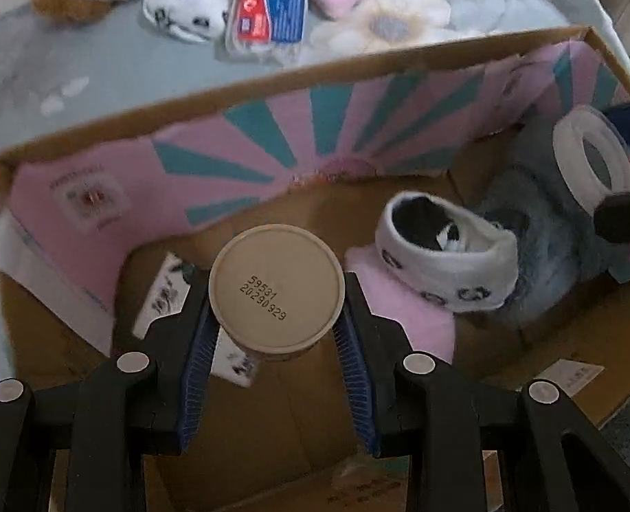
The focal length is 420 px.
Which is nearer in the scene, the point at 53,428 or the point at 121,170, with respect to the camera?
the point at 53,428

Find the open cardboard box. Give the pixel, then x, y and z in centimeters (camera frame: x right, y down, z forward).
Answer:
(276, 87), at (-1.5, -6.6, 15.7)

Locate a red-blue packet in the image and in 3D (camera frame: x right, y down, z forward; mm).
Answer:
(269, 3), at (-29, -175, 255)

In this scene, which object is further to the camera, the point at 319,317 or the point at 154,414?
the point at 319,317

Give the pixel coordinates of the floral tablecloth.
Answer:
[2,81]

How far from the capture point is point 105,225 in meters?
0.186

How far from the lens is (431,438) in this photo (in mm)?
67

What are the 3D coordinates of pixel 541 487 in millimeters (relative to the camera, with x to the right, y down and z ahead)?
(39, 40, 56)

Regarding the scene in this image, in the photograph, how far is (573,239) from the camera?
0.216 meters

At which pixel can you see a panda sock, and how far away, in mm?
(448,257), 177 mm

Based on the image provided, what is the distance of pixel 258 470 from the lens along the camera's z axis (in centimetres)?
20.0

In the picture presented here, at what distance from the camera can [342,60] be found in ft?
0.520

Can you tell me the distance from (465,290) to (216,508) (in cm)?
16.7

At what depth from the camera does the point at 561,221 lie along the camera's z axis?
0.213m

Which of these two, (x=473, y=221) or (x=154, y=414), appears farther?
(x=473, y=221)

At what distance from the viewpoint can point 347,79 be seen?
16.8cm

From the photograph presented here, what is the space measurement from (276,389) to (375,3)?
0.292 meters

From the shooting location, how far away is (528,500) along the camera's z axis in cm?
5.9

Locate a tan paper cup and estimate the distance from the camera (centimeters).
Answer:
(276,283), 10.6 centimeters

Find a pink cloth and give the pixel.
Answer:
(413, 313)

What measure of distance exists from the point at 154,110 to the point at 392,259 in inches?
4.86

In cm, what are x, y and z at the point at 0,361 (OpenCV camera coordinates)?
(-18.1, 6.9, 19.2)

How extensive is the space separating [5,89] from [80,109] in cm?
7.2
